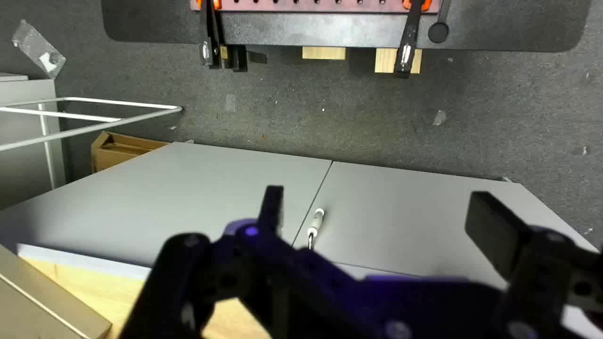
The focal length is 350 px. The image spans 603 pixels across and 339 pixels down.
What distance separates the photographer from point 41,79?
1220mm

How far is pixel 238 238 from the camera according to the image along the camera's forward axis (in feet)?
0.372

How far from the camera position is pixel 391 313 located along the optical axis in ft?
0.239

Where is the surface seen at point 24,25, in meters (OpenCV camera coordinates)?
(-0.951, -0.497, 1.179)

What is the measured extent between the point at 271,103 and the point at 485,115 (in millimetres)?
625

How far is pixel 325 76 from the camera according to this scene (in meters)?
1.026

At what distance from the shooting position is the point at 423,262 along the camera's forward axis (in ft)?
1.735

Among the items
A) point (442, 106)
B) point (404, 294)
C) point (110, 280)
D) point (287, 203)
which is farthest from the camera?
point (442, 106)

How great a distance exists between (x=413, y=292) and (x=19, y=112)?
4.257 ft

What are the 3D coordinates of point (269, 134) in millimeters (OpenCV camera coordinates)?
(-110, -116, 1109)

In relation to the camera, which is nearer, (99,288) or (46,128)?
(99,288)

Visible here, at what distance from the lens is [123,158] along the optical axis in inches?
44.32

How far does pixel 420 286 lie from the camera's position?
3.70 inches

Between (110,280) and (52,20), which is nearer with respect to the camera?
(110,280)

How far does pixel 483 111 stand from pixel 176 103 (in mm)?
942

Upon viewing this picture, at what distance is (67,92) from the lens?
121.7 centimetres

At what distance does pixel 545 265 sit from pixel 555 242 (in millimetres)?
26

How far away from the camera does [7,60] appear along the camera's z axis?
1230 mm

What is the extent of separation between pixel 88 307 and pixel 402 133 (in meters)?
0.861

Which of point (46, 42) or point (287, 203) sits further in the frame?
point (46, 42)

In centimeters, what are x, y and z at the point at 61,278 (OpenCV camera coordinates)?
(-32.1, 14.2, 45.7)

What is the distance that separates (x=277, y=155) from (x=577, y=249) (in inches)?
37.22

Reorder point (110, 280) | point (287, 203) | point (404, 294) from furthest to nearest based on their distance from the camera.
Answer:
point (287, 203)
point (110, 280)
point (404, 294)
